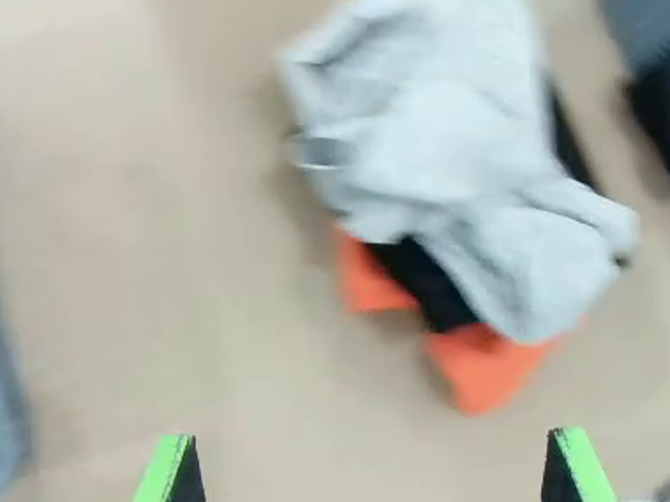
<question>does the spot at (7, 464) sit closer to the lens than the spot at (11, 407) does</question>
<answer>yes</answer>
<question>Of the spot at (260, 175) and the spot at (401, 120), which one is farther from the camera?</question>
<answer>Probably the spot at (260, 175).</answer>
<question>Find the depth of the spot at (159, 384). I need it in inches.</question>
<answer>Close to 16.4 inches.</answer>
<question>How far off is the spot at (247, 369) from whoever took this picture, in inches?</question>
<answer>The depth is 17.2 inches.</answer>
<question>Tell me the distance from the camera to the spot at (434, 442). I need it in inches.</question>
<answer>18.1 inches, roughly.</answer>
<question>What's the length of the vector from the spot at (11, 407) to the spot at (247, 369), in inches?</question>
<answer>It comes to 6.4 inches.</answer>
